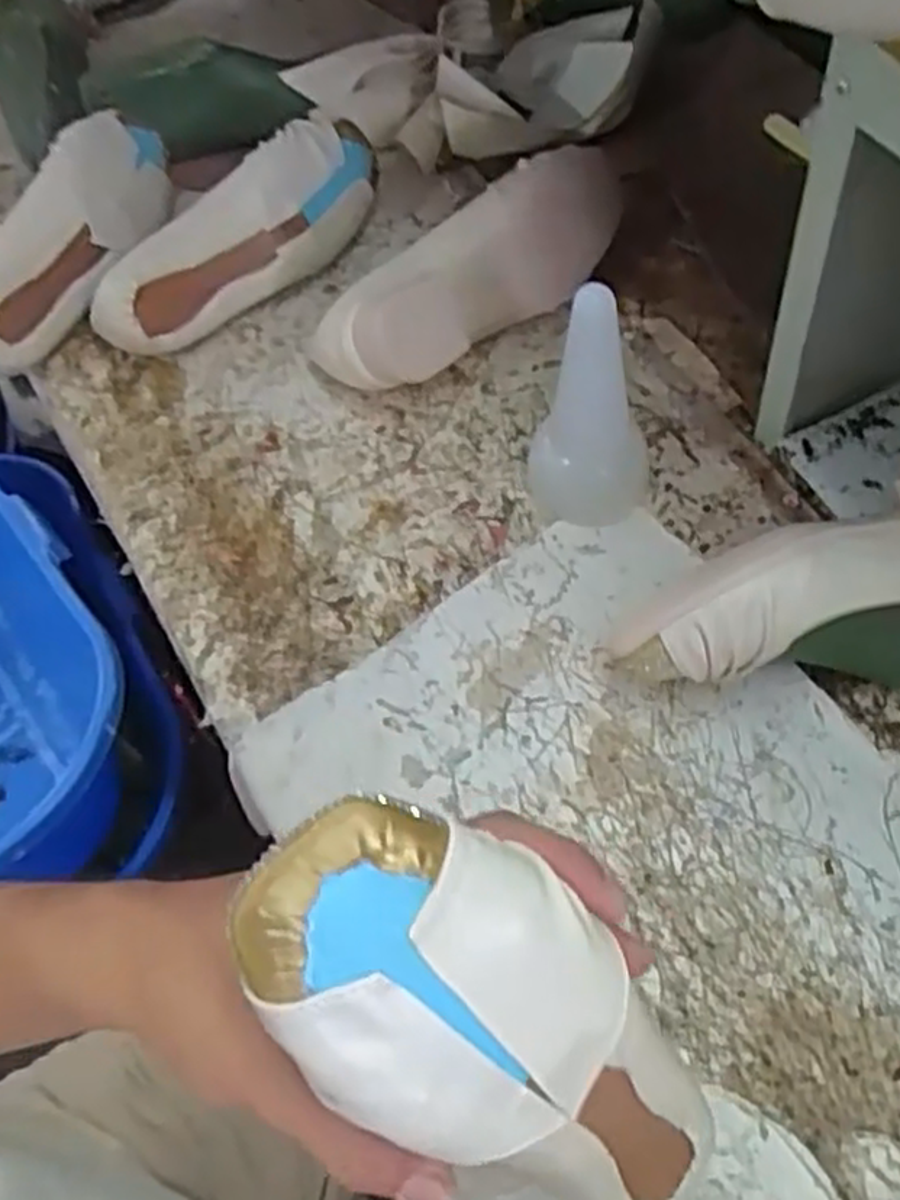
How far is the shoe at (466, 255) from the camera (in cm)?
61.5
